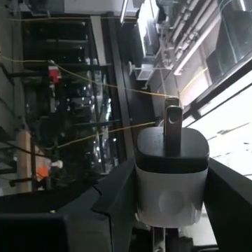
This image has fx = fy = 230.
Operator: camera to the prongs at column 171, row 122 distance pls
Roughly is fine. Spell it out.
Robot: eighty-seven millimetres
Operator: camera to the spot at column 224, row 178 distance pls
Roughly is fine. Spell it out.
Robot: seventy-eight millimetres
Operator: camera to the spot at column 199, row 166 distance pls
Roughly is fine. Spell it out.
Robot: eighty-two millimetres
Operator: camera to the spot at column 243, row 227 distance pls
Roughly is fine. Spell it out.
Robot: sixty-three millimetres
Operator: camera to the small white charger block at column 171, row 168 distance pls
Roughly is fine. Spell it out.
Robot: eighty-two millimetres
Operator: camera to the spot at column 230, row 115 distance pls
Roughly is fine. Spell it out.
Robot: two thousand six hundred eighty millimetres
Operator: Is the camera closer to the spot at column 48, row 53 than to the spot at column 38, row 239? (yes/no)
Robot: no
Operator: What's the range from the camera to the spot at column 147, row 104? Roughly is fine. Spell it out.
Robot: five thousand seventy-eight millimetres
